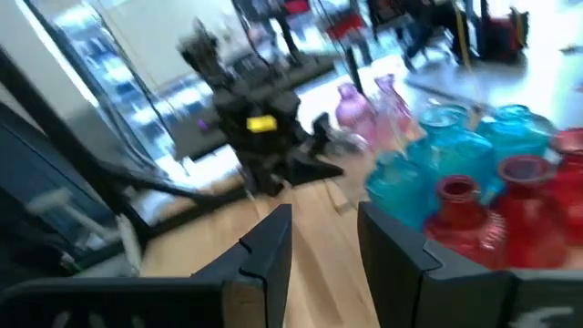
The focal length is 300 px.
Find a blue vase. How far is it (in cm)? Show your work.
Position in the image: (397, 191)
Edges: (373, 172), (426, 202)
Size in pixels = sqrt((426 - 373)^2 + (202 - 172)^2) = 61 px
Real size ≈ 6.1 cm
Distance from the camera = focal length * real size / size in pixels = 300 * 6.1 / 61 = 30.0 cm
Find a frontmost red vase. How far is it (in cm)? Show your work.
Position in the image: (566, 186)
Edges: (566, 130), (566, 235)
Size in pixels = 235 - 130 = 105 px
Real size ≈ 9.1 cm
Distance from the camera = focal length * real size / size in pixels = 300 * 9.1 / 105 = 26.0 cm
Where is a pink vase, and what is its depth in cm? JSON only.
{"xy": [355, 112], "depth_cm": 48.1}
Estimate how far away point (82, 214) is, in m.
1.658
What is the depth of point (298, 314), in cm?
48.0
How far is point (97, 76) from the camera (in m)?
3.170
